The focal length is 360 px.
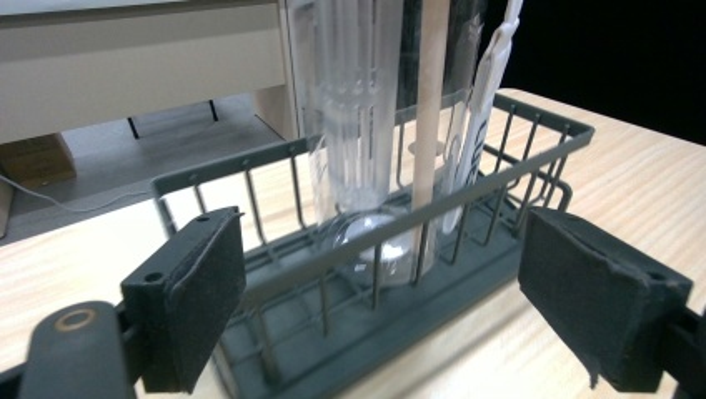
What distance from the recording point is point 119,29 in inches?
46.35

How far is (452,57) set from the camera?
14.3 centimetres

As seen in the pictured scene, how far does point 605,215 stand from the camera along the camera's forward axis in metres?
0.317

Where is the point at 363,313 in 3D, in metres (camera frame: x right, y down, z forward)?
(0.006, 0.066, 0.211)

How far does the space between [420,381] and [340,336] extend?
0.051 meters

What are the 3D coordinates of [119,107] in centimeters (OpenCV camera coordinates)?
(-84.5, -33.5, 129.4)

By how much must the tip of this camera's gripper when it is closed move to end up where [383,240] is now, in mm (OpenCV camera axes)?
(3, 9, 37)

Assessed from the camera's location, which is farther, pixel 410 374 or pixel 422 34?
pixel 410 374

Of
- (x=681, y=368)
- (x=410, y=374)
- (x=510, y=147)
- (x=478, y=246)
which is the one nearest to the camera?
(x=681, y=368)

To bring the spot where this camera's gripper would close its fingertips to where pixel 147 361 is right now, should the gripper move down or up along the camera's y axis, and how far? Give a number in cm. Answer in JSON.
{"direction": "down", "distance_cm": 2.2}

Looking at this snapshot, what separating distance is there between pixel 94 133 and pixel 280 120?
39.01 inches

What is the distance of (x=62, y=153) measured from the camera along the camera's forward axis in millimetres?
1484

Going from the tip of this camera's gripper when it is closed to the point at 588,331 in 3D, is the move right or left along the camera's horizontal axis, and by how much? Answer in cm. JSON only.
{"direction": "right", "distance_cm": 3.8}

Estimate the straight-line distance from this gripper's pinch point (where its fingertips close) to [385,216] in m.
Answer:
0.053

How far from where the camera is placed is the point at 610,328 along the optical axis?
0.066m

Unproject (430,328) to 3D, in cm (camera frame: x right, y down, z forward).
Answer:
(4.5, 7.6, 21.3)

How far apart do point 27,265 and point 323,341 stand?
0.247m

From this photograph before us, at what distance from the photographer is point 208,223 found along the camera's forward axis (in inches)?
3.42

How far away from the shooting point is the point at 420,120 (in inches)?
6.01

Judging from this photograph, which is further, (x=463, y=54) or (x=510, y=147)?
(x=510, y=147)

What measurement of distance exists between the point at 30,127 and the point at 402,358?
1517 millimetres

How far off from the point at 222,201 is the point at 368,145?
0.222 m

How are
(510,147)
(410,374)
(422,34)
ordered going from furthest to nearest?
(510,147) → (410,374) → (422,34)

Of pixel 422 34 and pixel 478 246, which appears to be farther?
pixel 478 246

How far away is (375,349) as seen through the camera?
0.199 metres

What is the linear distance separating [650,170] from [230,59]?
140.2cm

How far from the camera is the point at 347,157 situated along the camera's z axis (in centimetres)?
16.3
